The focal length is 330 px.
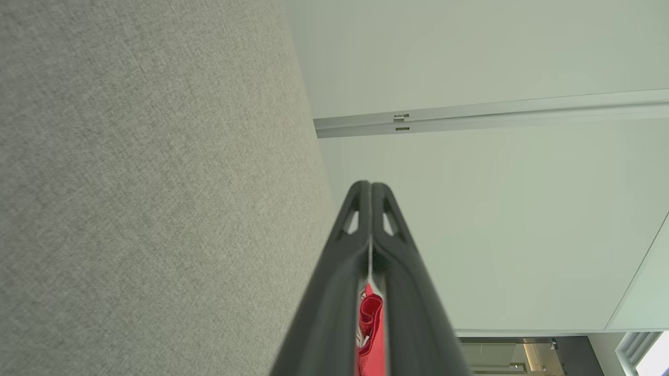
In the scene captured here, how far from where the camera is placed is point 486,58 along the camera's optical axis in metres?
0.665

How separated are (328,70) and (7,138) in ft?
2.187

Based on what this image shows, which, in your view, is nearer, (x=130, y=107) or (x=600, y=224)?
(x=130, y=107)

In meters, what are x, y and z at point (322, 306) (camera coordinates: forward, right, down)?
(0.063, -0.002, 0.022)

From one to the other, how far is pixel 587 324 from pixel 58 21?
5.482 feet

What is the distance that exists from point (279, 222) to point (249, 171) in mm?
71

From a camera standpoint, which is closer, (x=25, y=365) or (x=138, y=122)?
(x=25, y=365)

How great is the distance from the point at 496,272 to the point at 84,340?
1.186 metres

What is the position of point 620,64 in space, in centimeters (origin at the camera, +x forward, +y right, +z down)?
(63.4, 60.6, -26.1)

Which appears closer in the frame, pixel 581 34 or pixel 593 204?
pixel 581 34

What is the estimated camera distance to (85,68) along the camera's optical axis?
14.2 centimetres

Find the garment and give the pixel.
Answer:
[369,354]

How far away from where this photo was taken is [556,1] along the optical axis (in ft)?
1.898

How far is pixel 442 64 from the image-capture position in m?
0.687

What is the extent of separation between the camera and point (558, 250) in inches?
39.64

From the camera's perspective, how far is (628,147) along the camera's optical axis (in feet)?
2.489

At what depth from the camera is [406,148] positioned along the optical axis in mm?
842

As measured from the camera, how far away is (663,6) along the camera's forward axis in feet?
1.813
